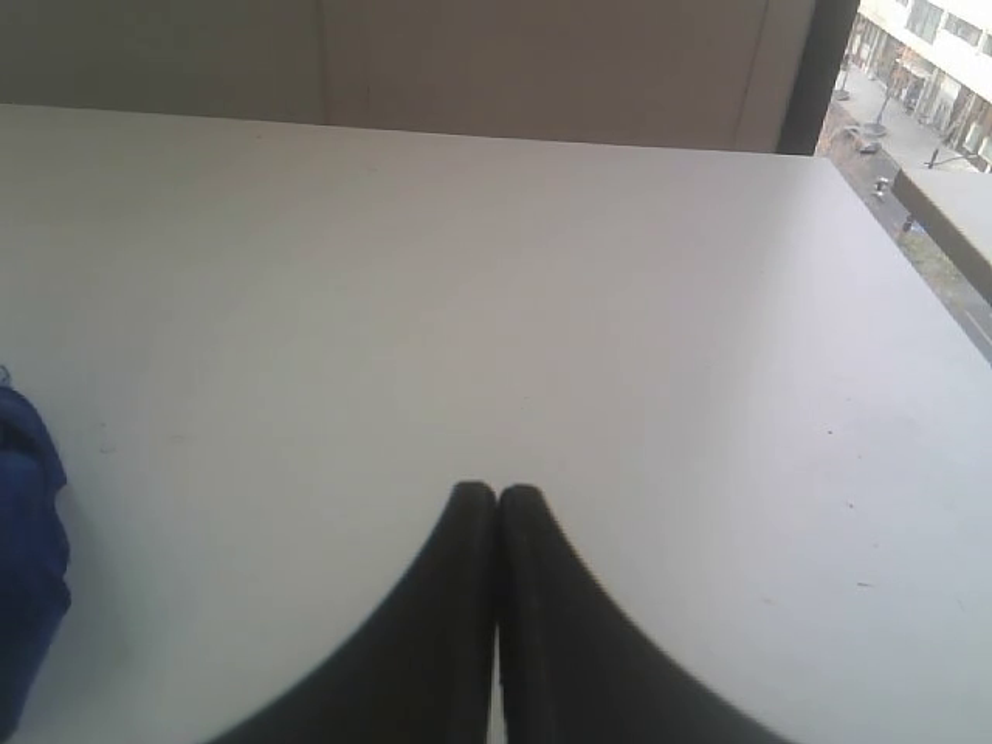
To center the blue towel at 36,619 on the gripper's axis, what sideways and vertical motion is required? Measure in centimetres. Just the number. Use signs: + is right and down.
-15.6, 11.2
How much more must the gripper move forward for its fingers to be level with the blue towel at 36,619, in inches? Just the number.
4.6
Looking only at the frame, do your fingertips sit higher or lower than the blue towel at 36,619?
higher
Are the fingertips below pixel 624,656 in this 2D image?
no
